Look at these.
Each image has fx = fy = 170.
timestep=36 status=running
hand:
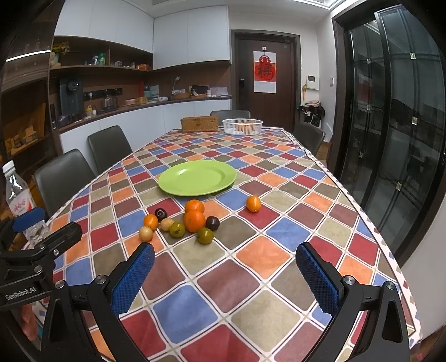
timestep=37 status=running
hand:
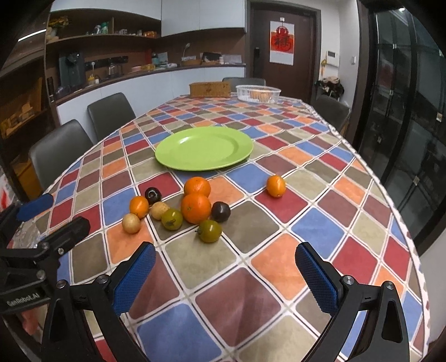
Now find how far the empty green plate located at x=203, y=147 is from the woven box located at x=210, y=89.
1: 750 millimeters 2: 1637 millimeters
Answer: 1
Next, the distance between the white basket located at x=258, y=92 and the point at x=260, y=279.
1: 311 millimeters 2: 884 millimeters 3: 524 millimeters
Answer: 2
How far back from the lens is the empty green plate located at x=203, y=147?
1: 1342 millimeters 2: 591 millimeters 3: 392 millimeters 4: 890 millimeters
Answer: 3
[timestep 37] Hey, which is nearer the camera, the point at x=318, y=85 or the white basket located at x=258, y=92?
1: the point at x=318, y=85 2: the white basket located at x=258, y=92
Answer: 2
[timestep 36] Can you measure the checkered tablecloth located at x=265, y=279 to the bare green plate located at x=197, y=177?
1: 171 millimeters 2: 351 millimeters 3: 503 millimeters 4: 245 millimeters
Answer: 2
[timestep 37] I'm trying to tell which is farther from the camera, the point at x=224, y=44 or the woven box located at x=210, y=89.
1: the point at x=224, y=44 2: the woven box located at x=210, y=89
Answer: 1
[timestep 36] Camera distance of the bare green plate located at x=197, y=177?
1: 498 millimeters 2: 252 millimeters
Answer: 1
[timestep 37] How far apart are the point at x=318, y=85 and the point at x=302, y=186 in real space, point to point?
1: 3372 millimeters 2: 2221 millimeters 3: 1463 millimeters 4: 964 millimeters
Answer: 2
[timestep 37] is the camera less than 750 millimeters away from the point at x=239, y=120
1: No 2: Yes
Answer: 2
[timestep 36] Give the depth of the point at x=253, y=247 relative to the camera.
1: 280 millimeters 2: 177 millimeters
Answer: 1
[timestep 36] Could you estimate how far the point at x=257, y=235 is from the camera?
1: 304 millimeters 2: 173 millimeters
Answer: 1
